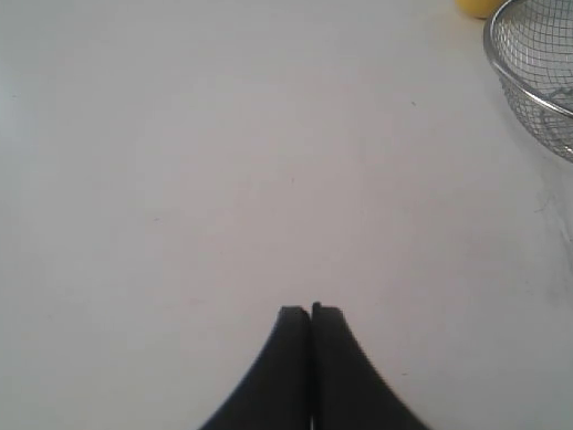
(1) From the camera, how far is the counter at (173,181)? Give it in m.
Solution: about 0.342 m
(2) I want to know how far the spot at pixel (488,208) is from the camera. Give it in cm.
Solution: about 31.5 cm
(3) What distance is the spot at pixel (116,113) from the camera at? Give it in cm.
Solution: about 40.0 cm
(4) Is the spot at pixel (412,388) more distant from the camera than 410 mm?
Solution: no
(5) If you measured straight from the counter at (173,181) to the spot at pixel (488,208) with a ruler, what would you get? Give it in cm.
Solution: about 19.1 cm
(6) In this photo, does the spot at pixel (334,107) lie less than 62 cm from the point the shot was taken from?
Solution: yes
